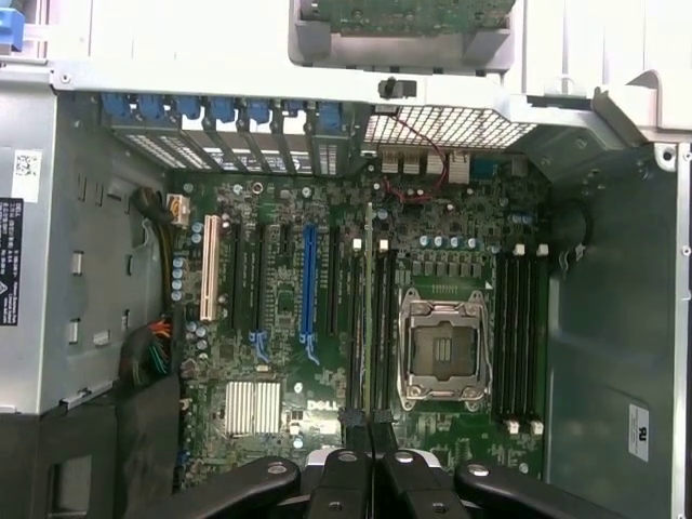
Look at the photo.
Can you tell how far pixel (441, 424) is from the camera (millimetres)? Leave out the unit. 362
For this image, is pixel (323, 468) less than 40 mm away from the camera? No.
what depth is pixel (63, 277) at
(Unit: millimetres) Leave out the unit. 226
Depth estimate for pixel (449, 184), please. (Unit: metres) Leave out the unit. 0.341
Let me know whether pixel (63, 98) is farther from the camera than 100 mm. Yes.
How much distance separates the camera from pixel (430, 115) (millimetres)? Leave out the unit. 268
